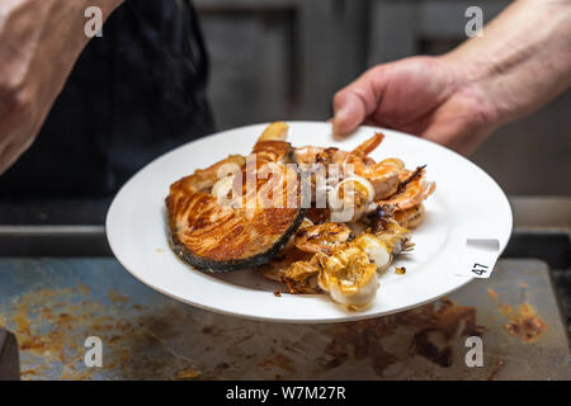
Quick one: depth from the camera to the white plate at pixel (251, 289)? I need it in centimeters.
65.2 centimeters
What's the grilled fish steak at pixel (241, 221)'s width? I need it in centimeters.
10.4 centimeters
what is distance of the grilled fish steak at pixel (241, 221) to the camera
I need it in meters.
0.670 meters
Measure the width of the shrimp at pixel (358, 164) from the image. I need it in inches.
1.4 inches
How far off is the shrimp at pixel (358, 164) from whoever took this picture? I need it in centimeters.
73.8 centimeters
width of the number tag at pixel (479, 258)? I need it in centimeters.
2.3 centimeters
